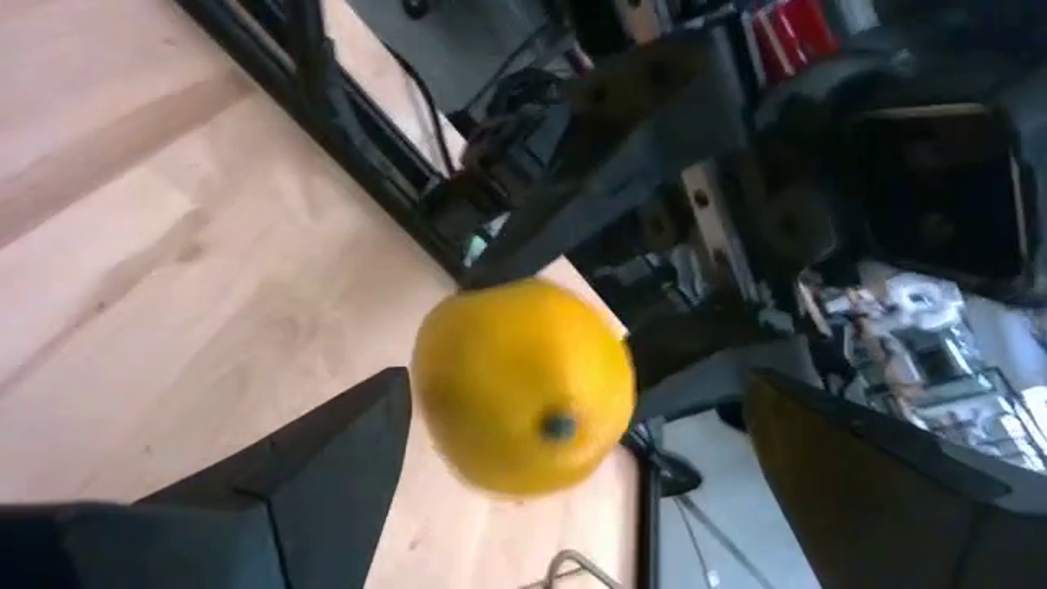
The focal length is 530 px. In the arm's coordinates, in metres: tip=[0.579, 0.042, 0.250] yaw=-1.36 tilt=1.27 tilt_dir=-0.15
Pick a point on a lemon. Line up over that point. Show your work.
Lemon: at (521, 365)
Going straight down, the gripper lands at: (577, 386)
Offset right in the picture ≈ -0.012 m
Offset up in the picture ≈ 0.001 m
Picture right, in the arm's axes = (cos(yaw), sin(yaw)) = (cos(-1.36), sin(-1.36)) = (0.209, -0.978)
Picture up, in the arm's axes = (-sin(yaw), cos(yaw)) = (0.978, 0.209)
Move = offset right × picture right + offset up × picture up = -0.012 × (0.209, -0.978) + 0.001 × (0.978, 0.209) = (-0.002, 0.012) m
Target = tip + move = (0.579, 0.042) + (-0.002, 0.012) = (0.577, 0.054) m
Distance to move = √((-0.002)² + 0.012²) = 0.012 m
Already lined up (within 0.02 m)? 0.012 < 0.02, so yes
